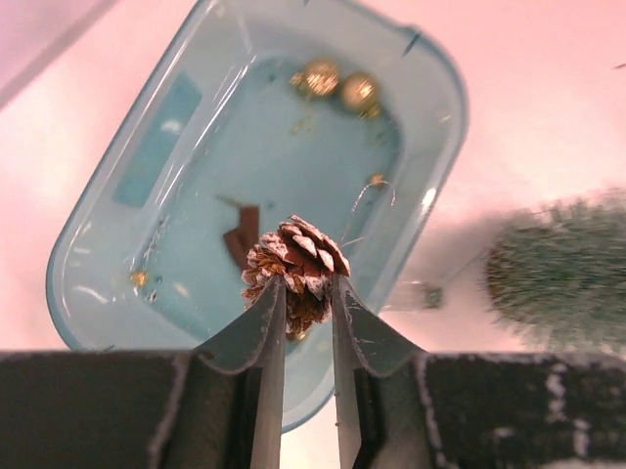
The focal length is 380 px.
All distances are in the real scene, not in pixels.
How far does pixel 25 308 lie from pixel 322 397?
0.308 m

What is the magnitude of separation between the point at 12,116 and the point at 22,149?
0.039 m

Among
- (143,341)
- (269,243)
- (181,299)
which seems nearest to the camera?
(269,243)

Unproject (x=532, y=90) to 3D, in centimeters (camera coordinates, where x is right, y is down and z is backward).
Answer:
(23.2, -15.8, -40.6)

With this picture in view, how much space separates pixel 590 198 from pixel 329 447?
0.374 meters

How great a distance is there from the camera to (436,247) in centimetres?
39.2

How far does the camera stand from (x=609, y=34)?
0.411 meters

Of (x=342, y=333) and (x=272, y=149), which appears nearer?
(x=342, y=333)

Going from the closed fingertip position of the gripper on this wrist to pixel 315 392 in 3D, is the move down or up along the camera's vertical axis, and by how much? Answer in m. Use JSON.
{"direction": "down", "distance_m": 0.106}

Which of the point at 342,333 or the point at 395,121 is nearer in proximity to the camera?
the point at 342,333

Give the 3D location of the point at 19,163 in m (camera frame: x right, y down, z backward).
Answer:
(-0.305, -0.076, -0.387)

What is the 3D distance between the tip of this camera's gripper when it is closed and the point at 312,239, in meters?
0.017

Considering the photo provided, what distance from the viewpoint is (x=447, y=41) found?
1.332 feet

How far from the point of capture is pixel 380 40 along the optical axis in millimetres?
335

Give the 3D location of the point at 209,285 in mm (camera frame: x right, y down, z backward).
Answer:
(-106, 48, -381)

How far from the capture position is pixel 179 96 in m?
0.338

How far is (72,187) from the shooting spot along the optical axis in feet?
1.264

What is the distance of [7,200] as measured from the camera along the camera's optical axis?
0.384 meters

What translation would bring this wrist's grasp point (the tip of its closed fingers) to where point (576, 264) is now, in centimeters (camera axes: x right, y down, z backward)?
(18.8, 0.1, -12.1)

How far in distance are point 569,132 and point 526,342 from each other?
0.227 meters

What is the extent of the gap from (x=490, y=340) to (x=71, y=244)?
398mm

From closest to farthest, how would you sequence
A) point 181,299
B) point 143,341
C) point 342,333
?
point 342,333 < point 143,341 < point 181,299

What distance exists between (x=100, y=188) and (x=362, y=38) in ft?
0.858

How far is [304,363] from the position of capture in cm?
36.7

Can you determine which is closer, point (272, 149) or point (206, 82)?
point (206, 82)

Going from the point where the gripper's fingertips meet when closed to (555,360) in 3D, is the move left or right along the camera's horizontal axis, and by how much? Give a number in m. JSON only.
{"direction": "right", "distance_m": 0.023}

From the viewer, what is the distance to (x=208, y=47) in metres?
0.339
